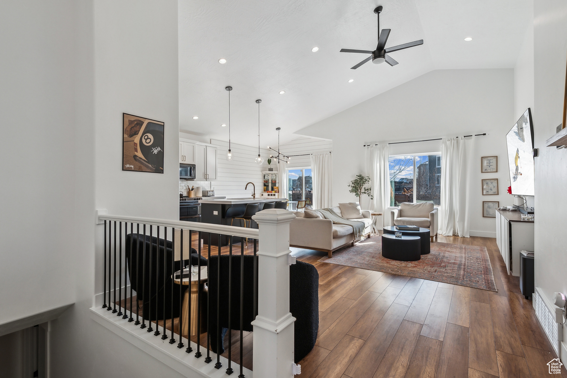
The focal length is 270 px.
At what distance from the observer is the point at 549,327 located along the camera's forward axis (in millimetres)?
2068

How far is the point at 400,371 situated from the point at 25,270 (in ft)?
10.2

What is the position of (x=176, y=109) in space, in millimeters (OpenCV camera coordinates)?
(-1209, -894, 3053)

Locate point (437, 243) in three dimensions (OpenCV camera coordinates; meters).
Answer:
(3.22, 1.14, 5.68)

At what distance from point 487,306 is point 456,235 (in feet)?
14.5

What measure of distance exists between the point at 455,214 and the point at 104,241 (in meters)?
7.04

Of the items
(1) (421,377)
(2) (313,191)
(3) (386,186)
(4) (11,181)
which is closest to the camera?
(1) (421,377)

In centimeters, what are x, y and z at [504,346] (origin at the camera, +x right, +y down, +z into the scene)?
(163, 116, 200)

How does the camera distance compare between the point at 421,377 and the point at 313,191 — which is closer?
the point at 421,377

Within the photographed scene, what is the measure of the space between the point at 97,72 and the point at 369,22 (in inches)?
165

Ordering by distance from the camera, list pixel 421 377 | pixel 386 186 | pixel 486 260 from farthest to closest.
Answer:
pixel 386 186, pixel 486 260, pixel 421 377

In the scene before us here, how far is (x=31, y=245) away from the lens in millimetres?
2396

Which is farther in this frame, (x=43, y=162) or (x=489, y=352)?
(x=43, y=162)

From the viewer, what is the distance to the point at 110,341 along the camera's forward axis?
2.22m

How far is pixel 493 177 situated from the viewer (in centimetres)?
614

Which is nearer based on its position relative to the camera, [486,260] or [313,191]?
[486,260]

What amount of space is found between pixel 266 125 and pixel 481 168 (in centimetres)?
549

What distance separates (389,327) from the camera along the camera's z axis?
7.52 feet

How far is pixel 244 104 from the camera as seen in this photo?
6.32 m

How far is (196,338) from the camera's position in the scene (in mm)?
2102

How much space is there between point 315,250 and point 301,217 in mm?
652

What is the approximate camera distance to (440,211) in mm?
6816

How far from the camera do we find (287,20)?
4059 mm
